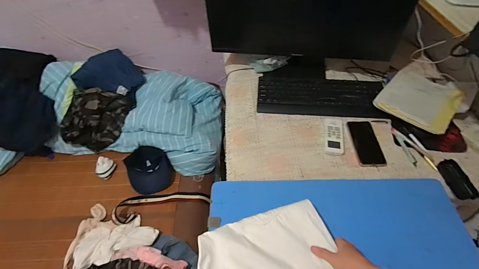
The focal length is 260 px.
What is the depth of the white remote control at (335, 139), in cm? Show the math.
Edges: (333, 118), (334, 154)
Physical span across the line of sight ≈ 11.2 cm
Span in pixels = √((334 − 333)² + (154 − 118)²) = 36 px
Distance from the camera = focal length × physical span / span in pixels = 260 × 11.2 / 36 = 80.9 cm
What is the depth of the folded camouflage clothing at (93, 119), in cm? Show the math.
Edges: (107, 90), (84, 147)
Physical span across the line of sight ≈ 27.0 cm
Span in pixels = √((107 − 84)² + (147 − 90)²) = 61 px
Distance from the camera = focal length × physical span / span in pixels = 260 × 27.0 / 61 = 115.1 cm
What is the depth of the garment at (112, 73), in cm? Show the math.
Edges: (77, 70), (145, 82)
Physical span across the line of sight ≈ 31.9 cm
Span in pixels = √((145 − 77)² + (82 − 70)²) = 69 px
Distance from the camera = focal length × physical span / span in pixels = 260 × 31.9 / 69 = 120.2 cm
